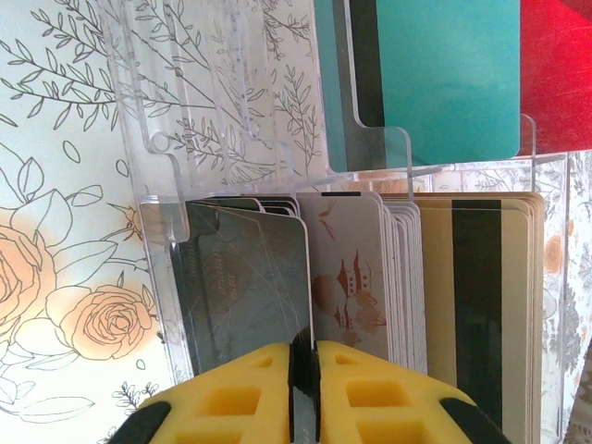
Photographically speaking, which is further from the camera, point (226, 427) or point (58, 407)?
point (58, 407)

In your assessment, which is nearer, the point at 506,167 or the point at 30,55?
the point at 30,55

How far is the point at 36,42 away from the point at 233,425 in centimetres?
12.1

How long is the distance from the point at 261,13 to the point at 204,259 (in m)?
0.109

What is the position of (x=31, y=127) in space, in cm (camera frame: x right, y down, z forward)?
(-8.1, -2.9, 10.8)

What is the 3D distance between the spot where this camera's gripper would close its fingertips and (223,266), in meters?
0.033

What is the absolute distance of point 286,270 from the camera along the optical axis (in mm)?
83

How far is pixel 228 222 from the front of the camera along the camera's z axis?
9.4 centimetres

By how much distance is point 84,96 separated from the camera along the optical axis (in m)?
0.116

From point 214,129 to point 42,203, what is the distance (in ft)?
0.211

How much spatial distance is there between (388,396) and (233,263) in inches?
1.96

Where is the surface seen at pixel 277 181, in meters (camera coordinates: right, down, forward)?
(-0.009, -0.018, 0.162)

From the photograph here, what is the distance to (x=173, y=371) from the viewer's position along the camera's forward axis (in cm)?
14.1

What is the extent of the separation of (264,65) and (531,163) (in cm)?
28.1

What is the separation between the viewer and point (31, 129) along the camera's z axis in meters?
0.108

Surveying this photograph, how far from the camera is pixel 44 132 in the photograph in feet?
0.361

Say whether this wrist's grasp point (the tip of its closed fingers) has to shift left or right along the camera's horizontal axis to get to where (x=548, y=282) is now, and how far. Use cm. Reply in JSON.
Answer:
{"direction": "right", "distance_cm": 26.1}

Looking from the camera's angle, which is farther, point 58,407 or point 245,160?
point 245,160

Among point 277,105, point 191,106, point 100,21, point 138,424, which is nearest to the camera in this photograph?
point 138,424

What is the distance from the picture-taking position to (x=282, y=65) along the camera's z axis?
159 millimetres

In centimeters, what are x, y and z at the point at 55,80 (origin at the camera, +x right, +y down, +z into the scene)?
(-7.6, -4.4, 11.1)

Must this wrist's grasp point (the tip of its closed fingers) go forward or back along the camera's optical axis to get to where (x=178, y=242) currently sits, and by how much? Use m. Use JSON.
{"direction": "forward", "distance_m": 0.031}

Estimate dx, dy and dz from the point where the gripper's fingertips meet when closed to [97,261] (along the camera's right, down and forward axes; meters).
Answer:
(-0.070, -0.022, 0.029)

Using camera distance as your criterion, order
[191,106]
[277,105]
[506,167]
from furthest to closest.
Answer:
[506,167]
[277,105]
[191,106]

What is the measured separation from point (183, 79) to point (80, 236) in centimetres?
6.7

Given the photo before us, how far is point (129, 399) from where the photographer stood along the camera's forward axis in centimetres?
13.2

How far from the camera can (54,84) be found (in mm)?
111
